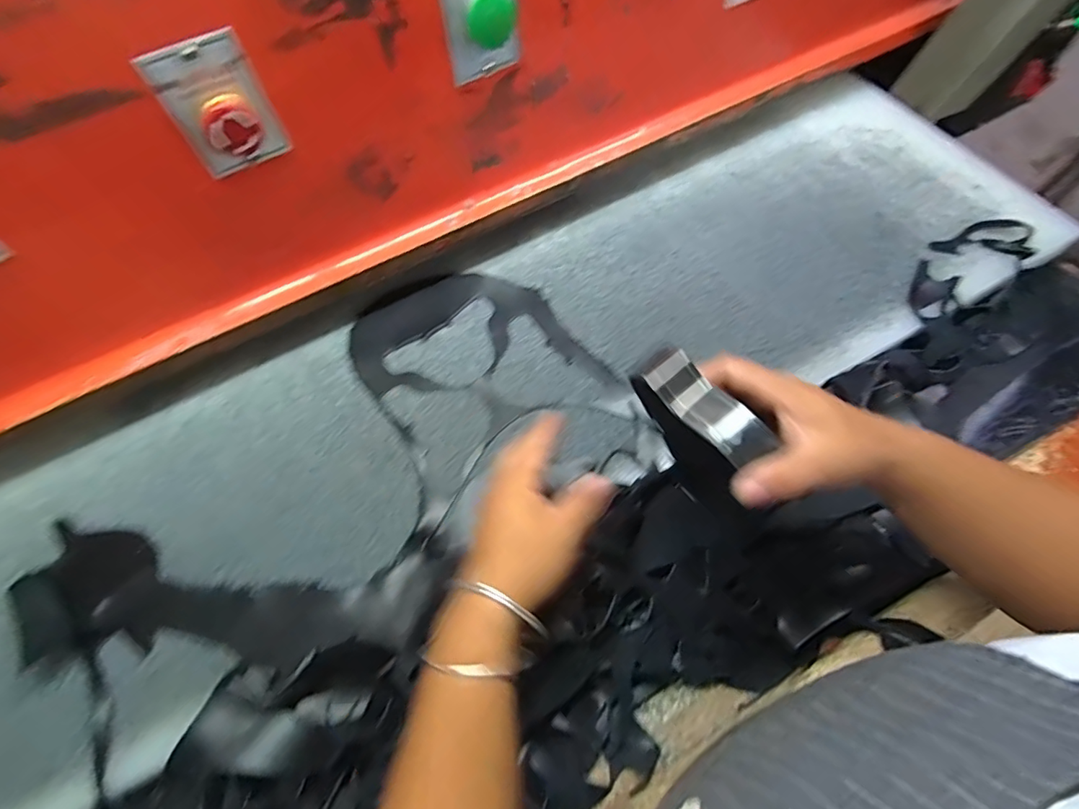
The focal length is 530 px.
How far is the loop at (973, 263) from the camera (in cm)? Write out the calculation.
Edge pixels: (906, 297), (1034, 233)
Physical size ≈ 16.1 cm
Apparent size = √((1034 - 906)² + (297 - 233)²) = 143 px
Depth = focal length · physical size / apparent size = 530 · 16.1 / 143 = 59.7 cm
